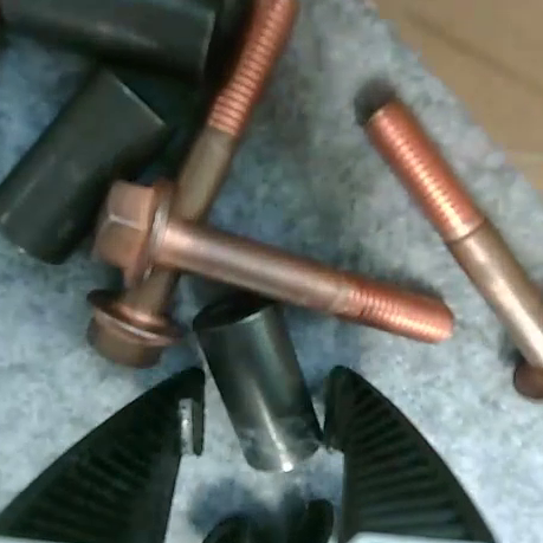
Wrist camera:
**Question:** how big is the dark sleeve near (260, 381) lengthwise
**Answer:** approx. 1.5 in

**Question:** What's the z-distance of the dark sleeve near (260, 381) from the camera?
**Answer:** approx. 4.2 in

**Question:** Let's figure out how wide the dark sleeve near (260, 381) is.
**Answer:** approx. 0.7 in

